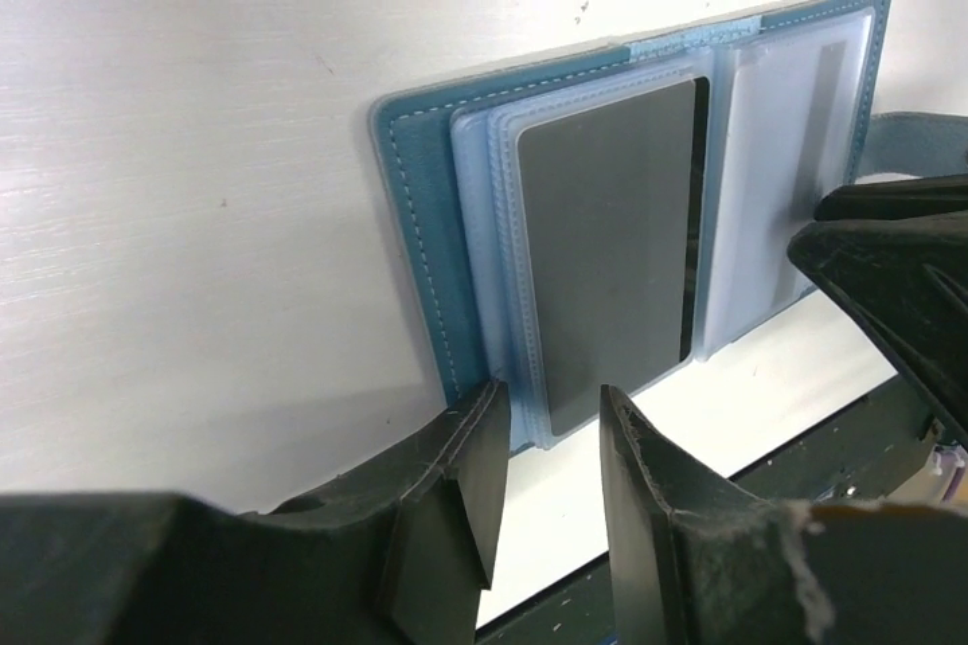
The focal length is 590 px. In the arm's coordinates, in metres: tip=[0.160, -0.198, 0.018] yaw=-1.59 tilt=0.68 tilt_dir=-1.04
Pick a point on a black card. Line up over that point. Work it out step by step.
Black card: at (611, 161)
Spot straight below the gripper: (541, 384)
Gap right in the image: about 0.021 m
Gap up in the image: about 0.054 m
Image right, in the arm's axes = (cos(yaw), sin(yaw)) = (cos(-1.59), sin(-1.59)) = (-0.019, -1.000)
Image up, in the arm's axes = (-sin(yaw), cos(yaw)) = (1.000, -0.019)
Move = gap right * image right + gap up * image up = 0.021 * (-0.019, -1.000) + 0.054 * (1.000, -0.019) = (0.054, -0.022) m
Goal = tip + move = (0.160, -0.198) + (0.054, -0.022) = (0.214, -0.220) m
Distance to move = sqrt(0.054^2 + (-0.022)^2) = 0.058 m
Lined up before the move (within 0.02 m)? 0.058 >= 0.02, so no
